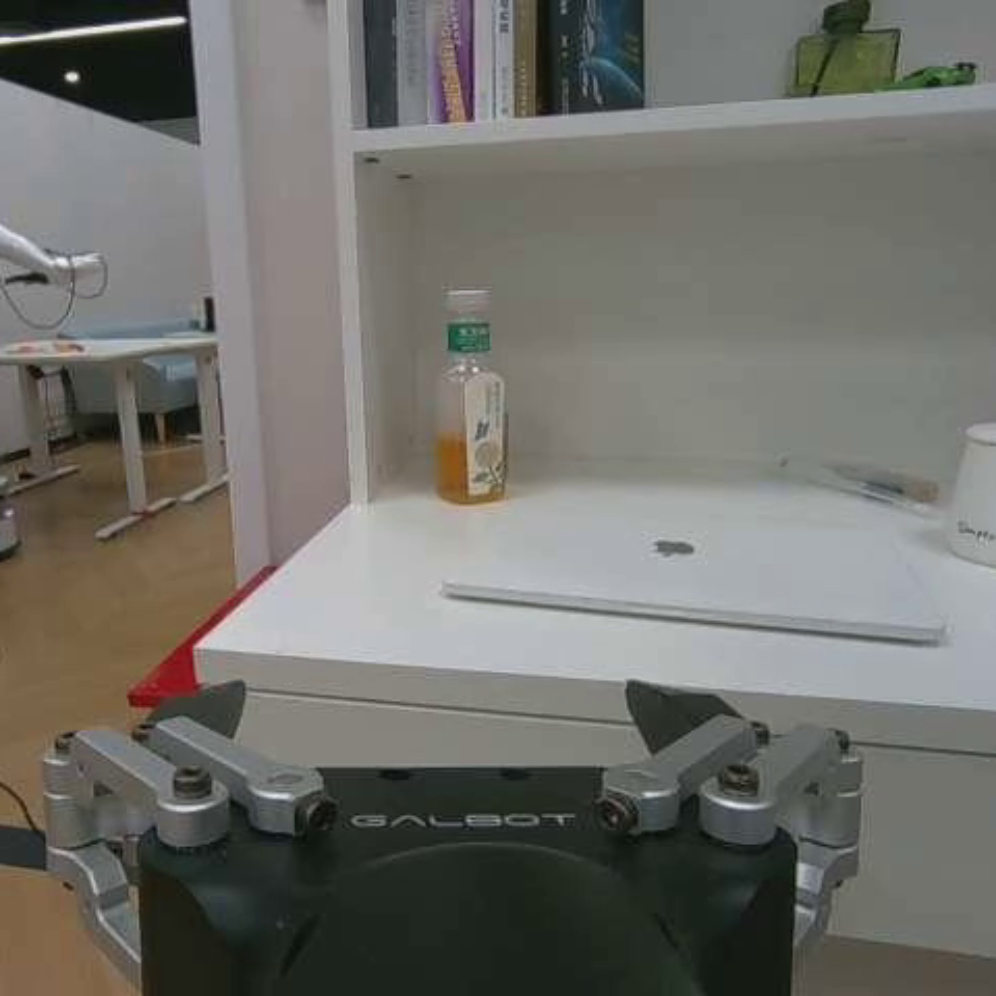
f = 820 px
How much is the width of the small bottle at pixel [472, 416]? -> 0.057m
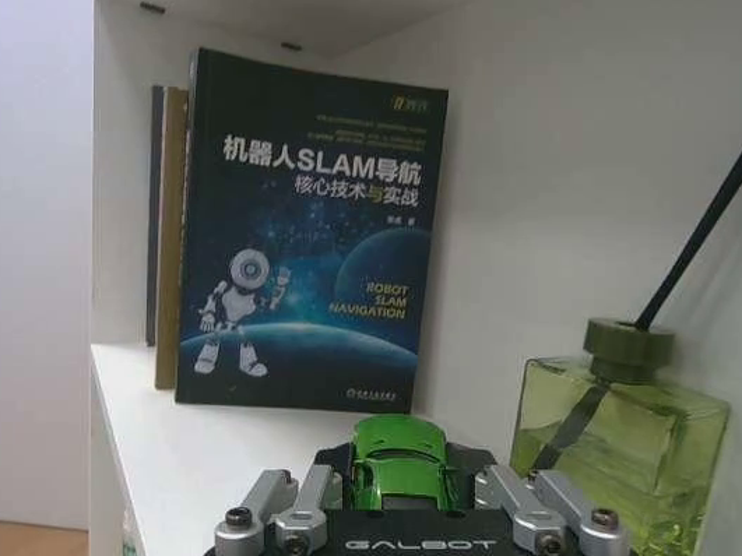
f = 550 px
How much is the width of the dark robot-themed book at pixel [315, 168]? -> 0.171m
